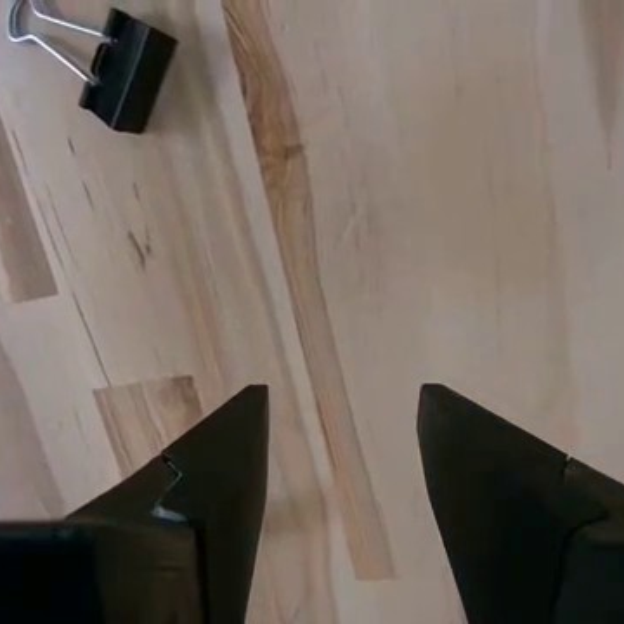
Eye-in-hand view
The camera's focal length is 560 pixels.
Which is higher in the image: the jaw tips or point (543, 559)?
the jaw tips
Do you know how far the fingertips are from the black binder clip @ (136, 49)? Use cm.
13.3
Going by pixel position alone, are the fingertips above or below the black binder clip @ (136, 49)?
below
